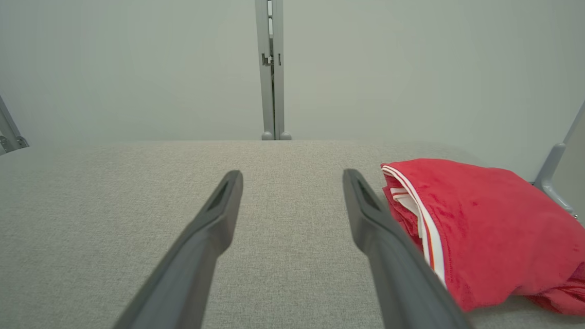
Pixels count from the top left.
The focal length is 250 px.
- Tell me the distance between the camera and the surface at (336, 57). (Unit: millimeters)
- About 773 millimetres
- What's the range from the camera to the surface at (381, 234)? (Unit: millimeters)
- About 78 millimetres
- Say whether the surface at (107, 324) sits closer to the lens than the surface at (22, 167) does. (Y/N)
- Y
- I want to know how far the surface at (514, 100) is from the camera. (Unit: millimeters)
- About 814 millimetres
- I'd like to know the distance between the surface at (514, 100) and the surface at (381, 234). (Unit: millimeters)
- About 1031 millimetres
